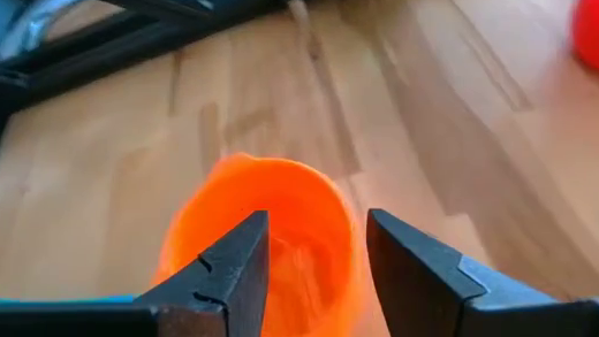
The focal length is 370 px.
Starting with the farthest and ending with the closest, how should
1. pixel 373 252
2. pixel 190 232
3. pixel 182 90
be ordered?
1. pixel 182 90
2. pixel 190 232
3. pixel 373 252

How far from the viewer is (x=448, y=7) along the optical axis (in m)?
0.269

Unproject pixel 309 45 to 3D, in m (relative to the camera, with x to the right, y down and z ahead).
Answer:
(0.007, -0.097, 0.292)

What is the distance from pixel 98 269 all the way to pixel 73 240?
0.125 feet

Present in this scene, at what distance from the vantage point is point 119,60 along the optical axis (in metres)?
0.346

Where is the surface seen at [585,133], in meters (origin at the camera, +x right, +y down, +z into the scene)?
(0.145, -0.018, 0.193)

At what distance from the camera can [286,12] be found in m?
0.324

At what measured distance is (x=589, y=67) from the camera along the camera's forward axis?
0.695 feet

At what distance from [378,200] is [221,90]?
0.520 feet

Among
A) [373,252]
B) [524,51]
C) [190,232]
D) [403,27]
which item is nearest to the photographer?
[373,252]

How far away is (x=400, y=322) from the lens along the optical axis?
8.4 centimetres

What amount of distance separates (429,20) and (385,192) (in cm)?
14.1

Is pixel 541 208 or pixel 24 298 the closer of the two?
pixel 541 208

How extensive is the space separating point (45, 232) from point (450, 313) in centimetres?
29.7

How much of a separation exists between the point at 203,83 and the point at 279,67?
6.7 centimetres

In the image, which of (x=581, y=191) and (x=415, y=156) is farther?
(x=415, y=156)

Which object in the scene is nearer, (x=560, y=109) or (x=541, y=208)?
(x=541, y=208)

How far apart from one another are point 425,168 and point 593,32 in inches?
4.26

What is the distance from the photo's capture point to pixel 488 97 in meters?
0.220

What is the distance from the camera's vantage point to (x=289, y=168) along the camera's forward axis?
0.169 meters

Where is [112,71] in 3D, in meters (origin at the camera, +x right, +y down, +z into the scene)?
(-0.182, -0.094, 0.353)

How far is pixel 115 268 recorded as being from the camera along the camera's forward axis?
0.234 meters

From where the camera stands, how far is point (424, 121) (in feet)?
0.736
